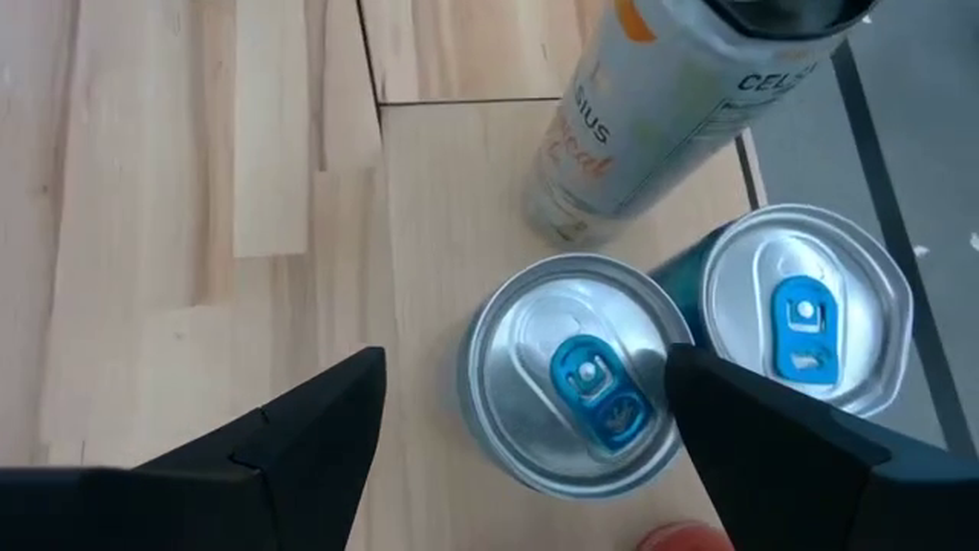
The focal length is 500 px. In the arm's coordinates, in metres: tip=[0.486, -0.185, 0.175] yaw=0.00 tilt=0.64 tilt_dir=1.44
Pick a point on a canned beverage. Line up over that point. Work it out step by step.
Canned beverage: at (575, 328)
Where the gripper would land: (530, 365)
Error right in the image ≈ 0.010 m
Error up in the image ≈ 0.009 m
Image right, in the arm's axes = (cos(yaw), sin(yaw)) = (cos(0.00), sin(0.00)) = (1.000, 0.000)
Image up, in the arm's axes = (-sin(yaw), cos(yaw)) = (0.000, 1.000)
Move = error right * image right + error up * image up = 0.010 * (1.000, 0.000) + 0.009 * (0.000, 1.000) = (0.010, 0.009) m
Target = tip + move = (0.486, -0.185) + (0.010, 0.009) = (0.496, -0.176) m
Length of the move = sqrt(0.010^2 + 0.009^2) = 0.013 m
Lined up before moving (within 0.02 m)? 0.013 < 0.02, so yes
